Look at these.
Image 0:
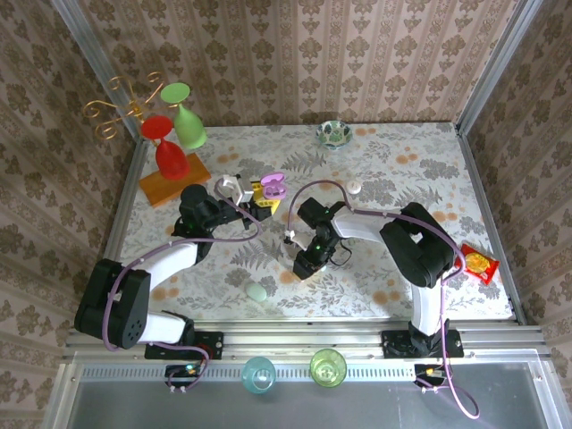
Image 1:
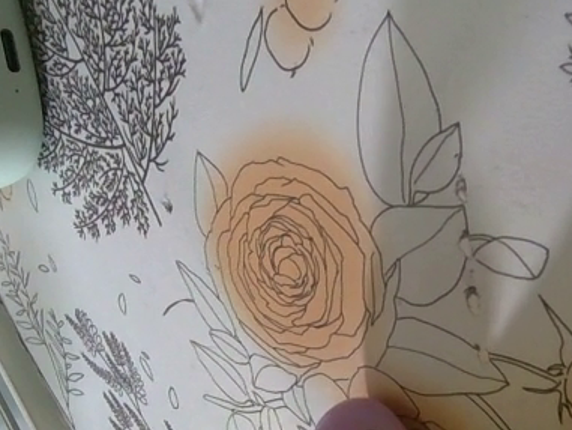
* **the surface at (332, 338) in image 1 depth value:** 98 millimetres.
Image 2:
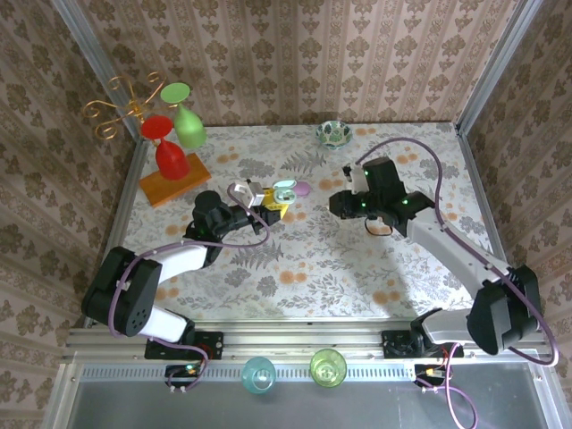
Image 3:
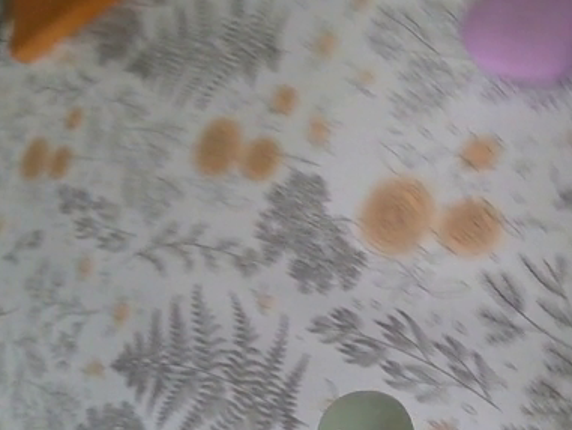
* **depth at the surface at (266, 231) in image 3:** 356 millimetres.
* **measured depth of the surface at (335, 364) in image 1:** 99 millimetres.
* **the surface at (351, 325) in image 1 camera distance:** 95 millimetres.
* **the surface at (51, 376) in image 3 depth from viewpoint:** 442 millimetres.
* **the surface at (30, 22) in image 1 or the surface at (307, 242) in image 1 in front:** The surface at (307, 242) in image 1.
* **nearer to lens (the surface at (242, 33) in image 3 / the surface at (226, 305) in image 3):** The surface at (226, 305) in image 3.
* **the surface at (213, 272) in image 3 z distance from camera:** 372 millimetres.
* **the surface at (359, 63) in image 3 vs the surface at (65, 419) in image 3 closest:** The surface at (359, 63) in image 3.
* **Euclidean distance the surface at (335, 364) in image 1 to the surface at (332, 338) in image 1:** 5 millimetres.
